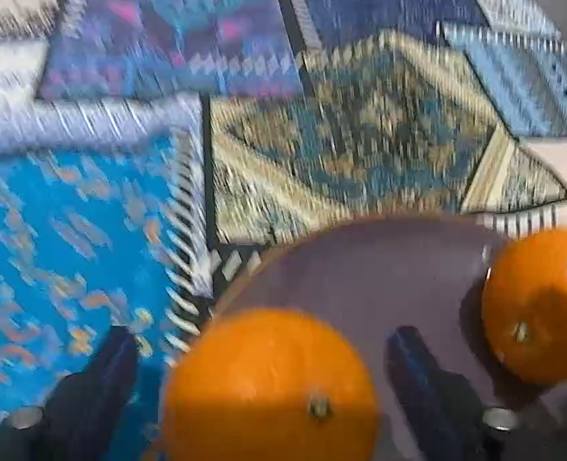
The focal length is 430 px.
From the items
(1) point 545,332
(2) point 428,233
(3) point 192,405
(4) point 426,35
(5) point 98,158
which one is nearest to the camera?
(3) point 192,405

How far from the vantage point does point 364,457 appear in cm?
10.9

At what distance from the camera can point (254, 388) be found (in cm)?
10.3

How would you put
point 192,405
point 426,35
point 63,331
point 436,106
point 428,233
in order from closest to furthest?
1. point 192,405
2. point 63,331
3. point 428,233
4. point 436,106
5. point 426,35

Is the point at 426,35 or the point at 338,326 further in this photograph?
the point at 426,35

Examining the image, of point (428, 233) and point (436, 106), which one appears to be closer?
point (428, 233)

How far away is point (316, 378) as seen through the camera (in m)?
0.109

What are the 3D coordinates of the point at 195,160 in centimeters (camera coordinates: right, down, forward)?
(-4.9, -3.9, 23.2)

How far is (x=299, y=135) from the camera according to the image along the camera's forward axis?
26.9 centimetres

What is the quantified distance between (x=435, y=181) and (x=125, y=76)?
0.219 metres

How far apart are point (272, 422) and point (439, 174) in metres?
0.197

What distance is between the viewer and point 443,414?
0.259 feet

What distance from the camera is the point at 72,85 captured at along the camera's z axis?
0.255m

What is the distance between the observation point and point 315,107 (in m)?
0.285

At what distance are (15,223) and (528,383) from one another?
0.877 ft

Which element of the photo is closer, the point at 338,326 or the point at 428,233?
the point at 338,326

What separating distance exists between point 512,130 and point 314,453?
29.8cm

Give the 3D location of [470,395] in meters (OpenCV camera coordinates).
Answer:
(0.042, 0.036, 0.083)

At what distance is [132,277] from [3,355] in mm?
69

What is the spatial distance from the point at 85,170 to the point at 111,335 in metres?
0.158

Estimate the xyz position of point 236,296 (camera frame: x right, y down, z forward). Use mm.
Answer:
(-18, 26, 163)

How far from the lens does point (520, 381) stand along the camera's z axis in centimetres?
16.0

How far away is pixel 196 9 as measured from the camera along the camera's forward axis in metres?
0.324
